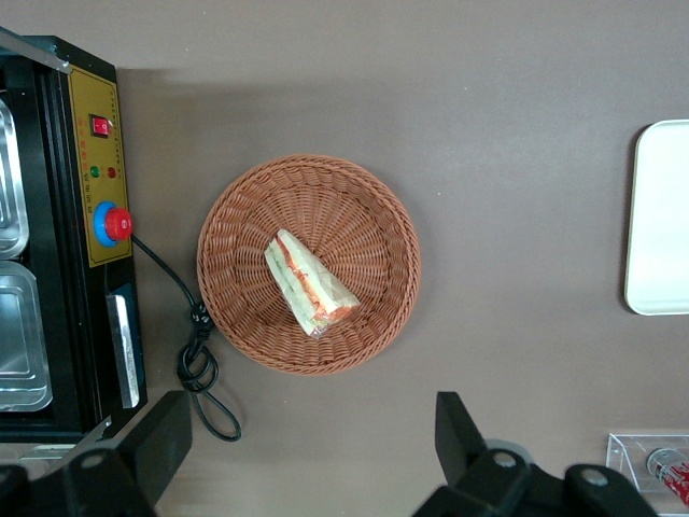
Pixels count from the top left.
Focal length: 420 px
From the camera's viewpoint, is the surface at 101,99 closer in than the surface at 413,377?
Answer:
yep
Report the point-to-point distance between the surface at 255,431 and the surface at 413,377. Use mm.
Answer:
261 mm
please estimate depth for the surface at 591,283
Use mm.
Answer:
591 mm
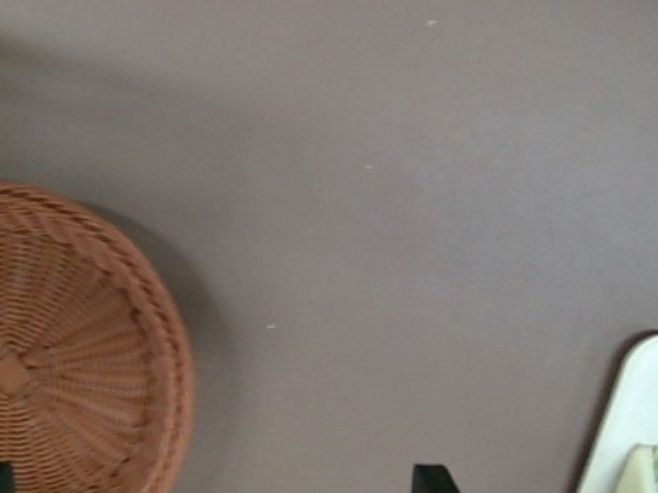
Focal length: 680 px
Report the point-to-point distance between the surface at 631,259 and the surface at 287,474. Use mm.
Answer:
308 mm
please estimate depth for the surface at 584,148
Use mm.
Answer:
515 mm
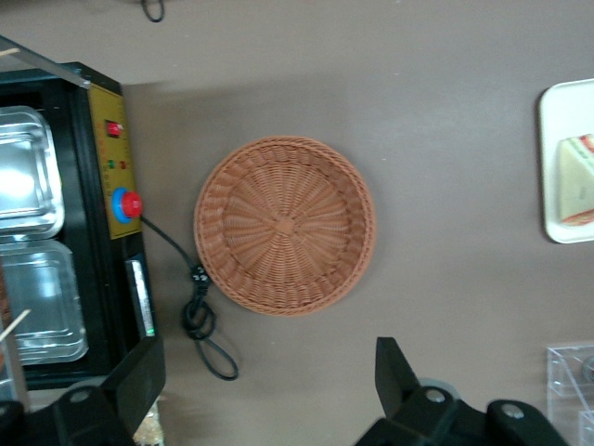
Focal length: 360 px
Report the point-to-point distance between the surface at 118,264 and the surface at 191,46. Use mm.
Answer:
376 mm
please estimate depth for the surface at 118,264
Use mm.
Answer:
542 mm
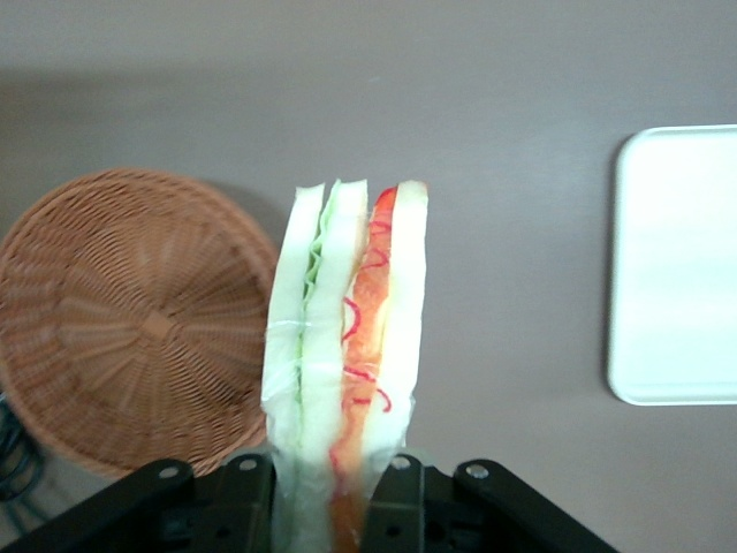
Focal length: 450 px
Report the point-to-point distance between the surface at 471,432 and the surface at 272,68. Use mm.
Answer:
409 mm
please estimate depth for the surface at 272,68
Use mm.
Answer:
417 mm
